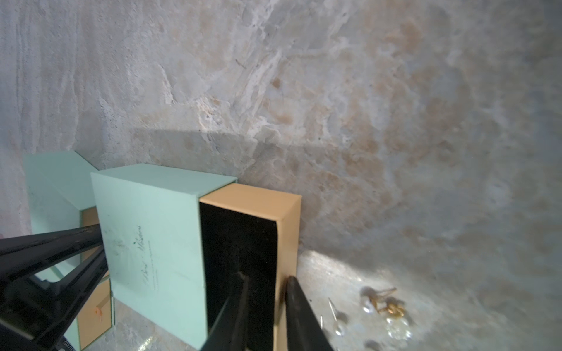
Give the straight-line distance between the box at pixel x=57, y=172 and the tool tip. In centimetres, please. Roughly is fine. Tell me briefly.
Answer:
The gap from the gripper tips to the box at pixel x=57, y=172 is around 21 cm.
